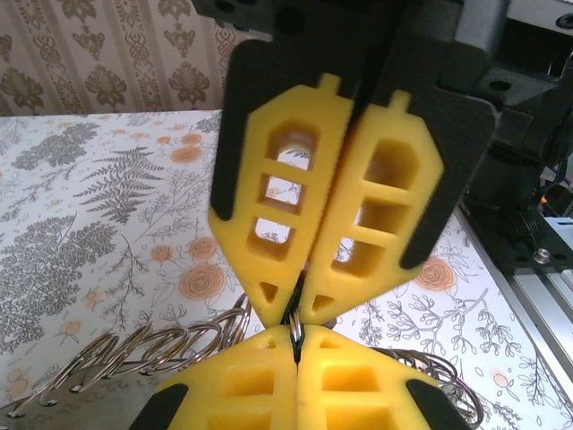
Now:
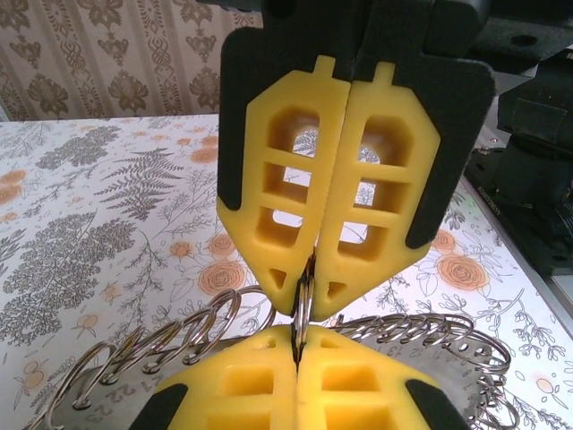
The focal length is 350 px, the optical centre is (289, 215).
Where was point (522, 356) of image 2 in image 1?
[482, 353]
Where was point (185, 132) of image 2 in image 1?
[165, 129]
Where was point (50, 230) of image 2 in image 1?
[29, 235]
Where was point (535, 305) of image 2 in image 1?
[497, 305]
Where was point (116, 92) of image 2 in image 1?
[94, 87]
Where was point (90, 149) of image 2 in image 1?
[68, 147]
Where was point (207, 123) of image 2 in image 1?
[187, 120]
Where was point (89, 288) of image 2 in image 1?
[70, 294]
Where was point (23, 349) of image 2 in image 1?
[6, 358]
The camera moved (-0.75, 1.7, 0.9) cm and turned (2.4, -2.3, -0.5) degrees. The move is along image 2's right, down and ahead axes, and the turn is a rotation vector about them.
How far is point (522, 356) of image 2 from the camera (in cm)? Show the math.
Match in image 1: (482, 353)
Lens distortion: small
Without the rotation = (482, 353) rotated by (-2.4, 2.3, 0.5) degrees = (503, 376)
Disparity in y = 376 - 356 = 20 px
Pixels from centre = 376 - 215 = 161 px
Depth = (focal length * move down - pixels from centre * move ahead) / disparity = (350 * 1.7 - 161 * 0.9) / 20 = (595 - 144.9) / 20 = 450.1 / 20 = 22.5 cm
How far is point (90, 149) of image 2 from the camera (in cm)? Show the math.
Match in image 1: (68, 147)
Lens distortion: small
Without the rotation = (68, 147) rotated by (-2.4, 2.3, 0.5) degrees = (89, 162)
Disparity in y = 162 - 149 = 13 px
Pixels from centre = 162 - 215 = -53 px
Depth = (focal length * move down - pixels from centre * move ahead) / disparity = (350 * 1.7 - (-53) * 0.9) / 13 = (595 - (-47.7)) / 13 = 642.7 / 13 = 49.4 cm
